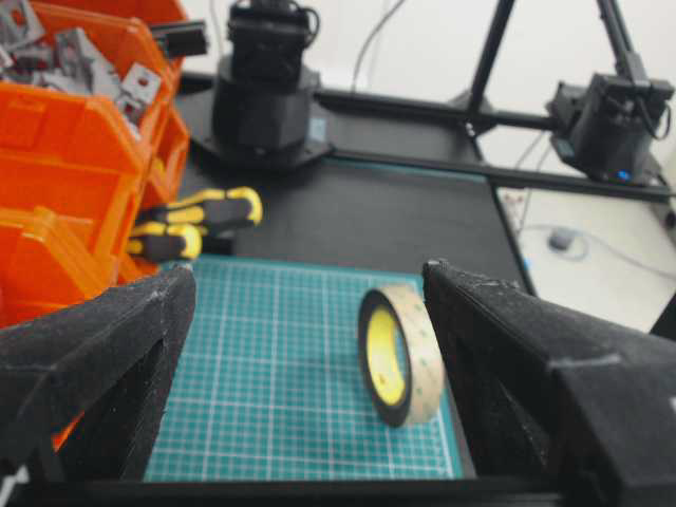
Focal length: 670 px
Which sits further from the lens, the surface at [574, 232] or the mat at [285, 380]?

The surface at [574, 232] is further away.

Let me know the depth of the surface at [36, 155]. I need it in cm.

Its depth is about 37.5 cm.

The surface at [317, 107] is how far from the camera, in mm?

Estimated at 964 mm.

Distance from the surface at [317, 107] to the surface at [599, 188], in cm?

It comes to 41.0 cm.

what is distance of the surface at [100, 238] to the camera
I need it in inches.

Its depth is about 13.2 in.

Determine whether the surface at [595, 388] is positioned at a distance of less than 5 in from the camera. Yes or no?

yes

